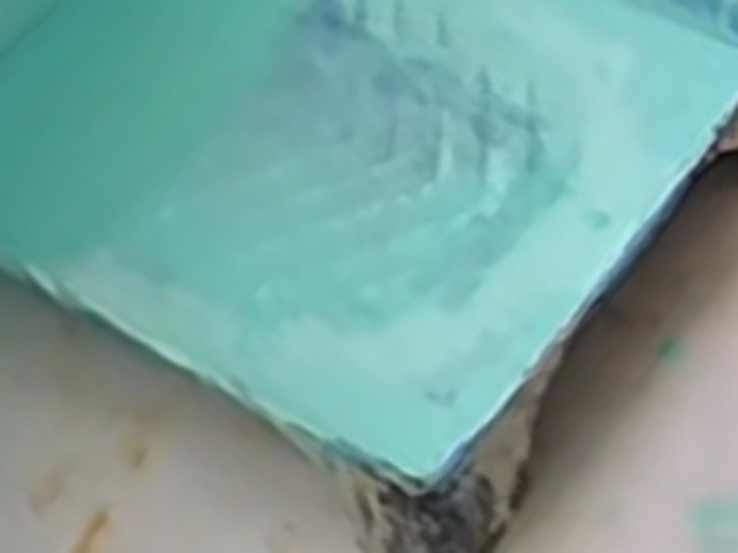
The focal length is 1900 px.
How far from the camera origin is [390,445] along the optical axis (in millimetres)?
728

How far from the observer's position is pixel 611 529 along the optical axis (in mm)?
735

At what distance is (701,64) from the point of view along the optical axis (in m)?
0.80

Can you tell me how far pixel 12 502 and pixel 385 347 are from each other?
0.16 metres

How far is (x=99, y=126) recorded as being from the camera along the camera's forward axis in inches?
33.34

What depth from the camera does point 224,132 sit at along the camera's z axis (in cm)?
84.2

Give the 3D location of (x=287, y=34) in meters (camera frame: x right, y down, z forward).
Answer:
(-0.037, -0.110, 0.867)

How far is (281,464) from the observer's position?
76.7 cm

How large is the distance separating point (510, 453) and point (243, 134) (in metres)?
0.21

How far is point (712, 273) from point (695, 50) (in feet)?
0.32

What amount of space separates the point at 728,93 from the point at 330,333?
19.2 centimetres

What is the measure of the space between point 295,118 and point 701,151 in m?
0.18

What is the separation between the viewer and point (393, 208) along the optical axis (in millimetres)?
793

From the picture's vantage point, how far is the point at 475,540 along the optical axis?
0.71m

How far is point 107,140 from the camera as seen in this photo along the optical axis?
84.4 cm

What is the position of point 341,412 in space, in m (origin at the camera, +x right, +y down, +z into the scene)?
(-0.010, 0.052, 0.741)

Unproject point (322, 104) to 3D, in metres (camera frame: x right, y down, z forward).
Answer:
(-0.020, -0.075, 0.835)

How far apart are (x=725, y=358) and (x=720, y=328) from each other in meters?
0.01
